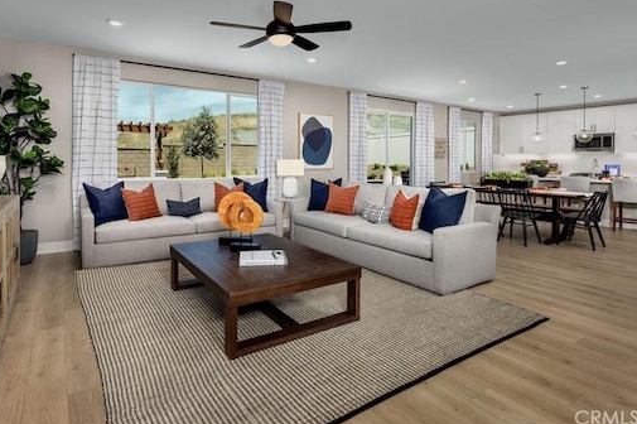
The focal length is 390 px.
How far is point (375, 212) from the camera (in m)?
4.48
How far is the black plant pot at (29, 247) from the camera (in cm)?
425.2
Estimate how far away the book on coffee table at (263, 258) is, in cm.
275.6
